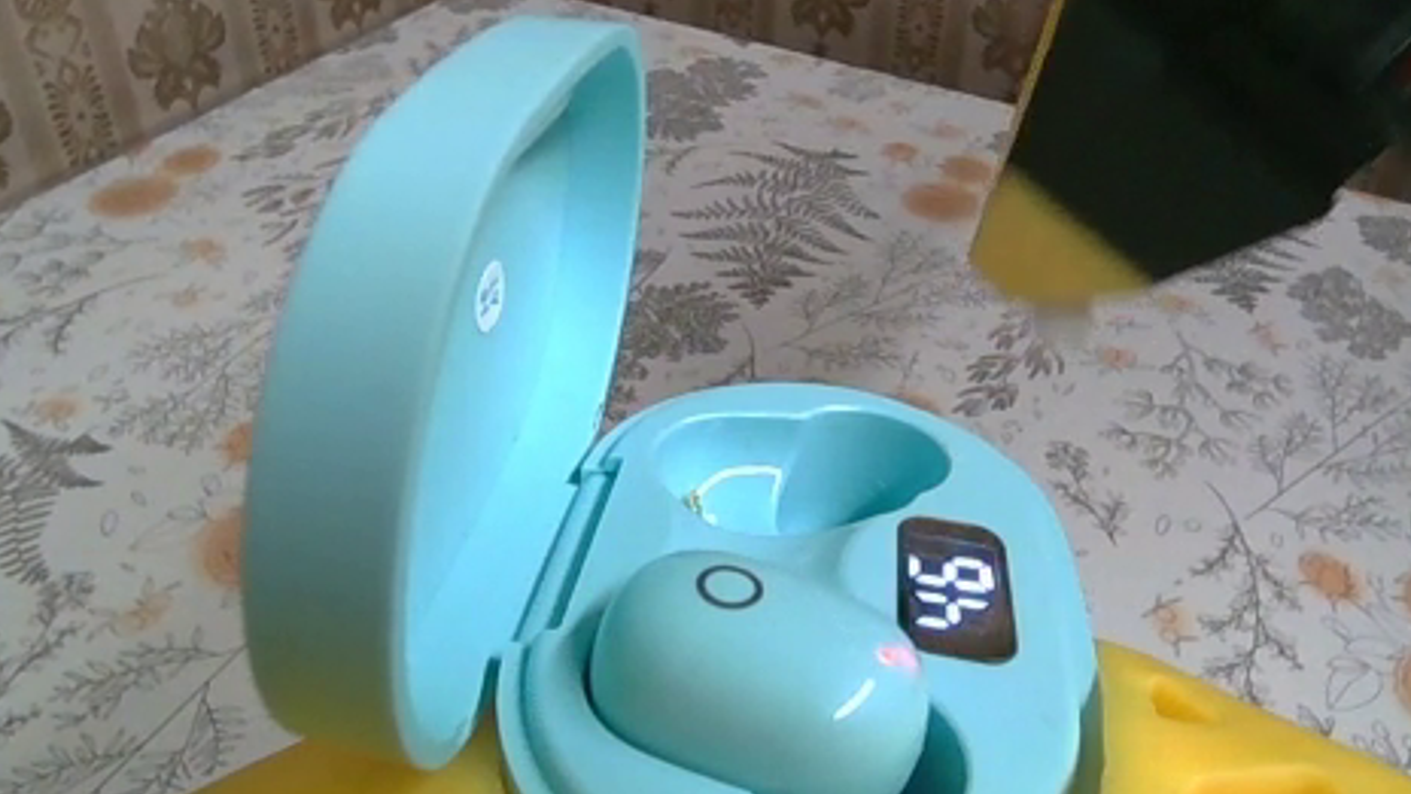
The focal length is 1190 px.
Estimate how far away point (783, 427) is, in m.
0.106
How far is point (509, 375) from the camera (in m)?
0.090
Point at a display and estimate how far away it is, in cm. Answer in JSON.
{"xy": [956, 594], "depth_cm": 8.4}
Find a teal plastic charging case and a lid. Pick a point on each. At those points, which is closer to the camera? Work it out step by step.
Teal plastic charging case: at (448, 530), depth ~ 7.7 cm
Lid: at (442, 357), depth ~ 5.4 cm
Compare the depths: 5.4 < 7.7
Answer: lid
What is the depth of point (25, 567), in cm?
39.5
